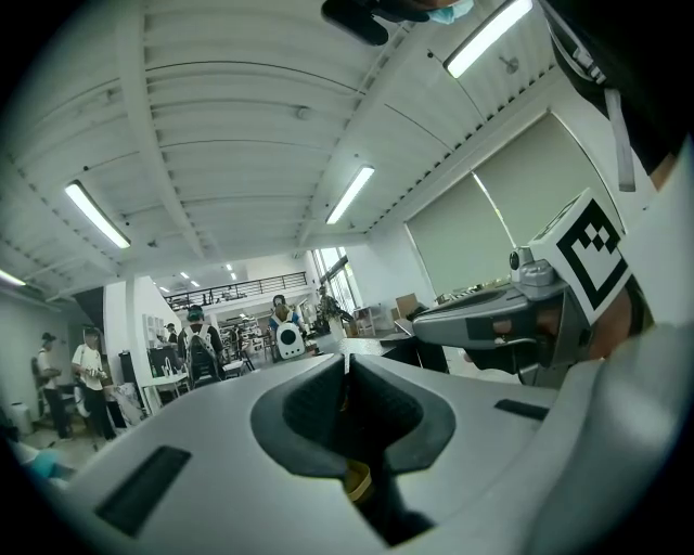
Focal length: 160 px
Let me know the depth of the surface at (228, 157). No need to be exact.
137 cm
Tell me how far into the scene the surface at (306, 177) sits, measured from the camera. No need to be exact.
214 cm
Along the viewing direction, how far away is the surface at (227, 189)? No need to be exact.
176 cm
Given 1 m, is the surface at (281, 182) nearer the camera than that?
no
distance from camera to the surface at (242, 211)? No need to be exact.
228 cm
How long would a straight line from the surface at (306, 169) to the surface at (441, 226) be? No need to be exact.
289 cm
